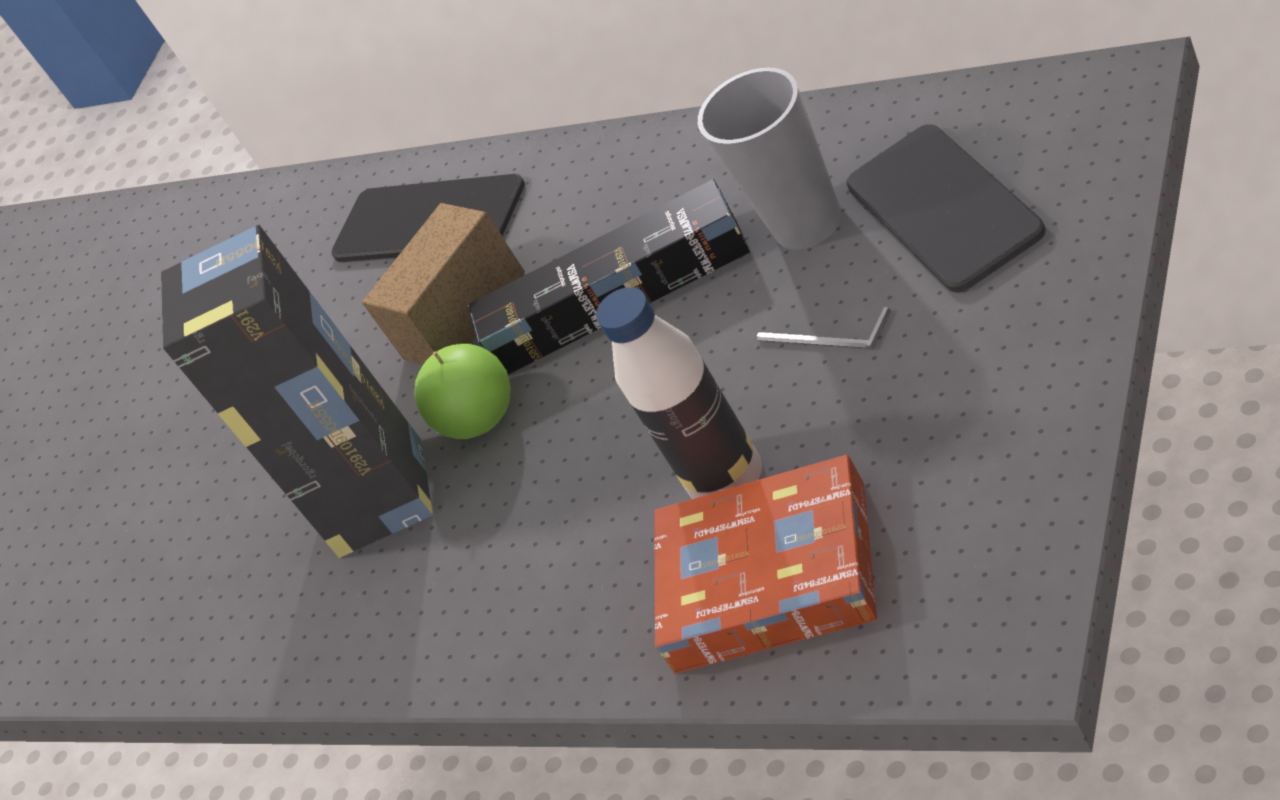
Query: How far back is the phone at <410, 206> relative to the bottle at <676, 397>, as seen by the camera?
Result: 0.38 m
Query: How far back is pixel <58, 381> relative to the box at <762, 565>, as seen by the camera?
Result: 0.45 m
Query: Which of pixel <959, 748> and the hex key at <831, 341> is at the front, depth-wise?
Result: Pixel <959, 748>
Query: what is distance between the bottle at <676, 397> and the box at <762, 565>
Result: 0.11 m
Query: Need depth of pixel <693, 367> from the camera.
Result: 1.24 m
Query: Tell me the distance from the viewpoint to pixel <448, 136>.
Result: 2.12 m
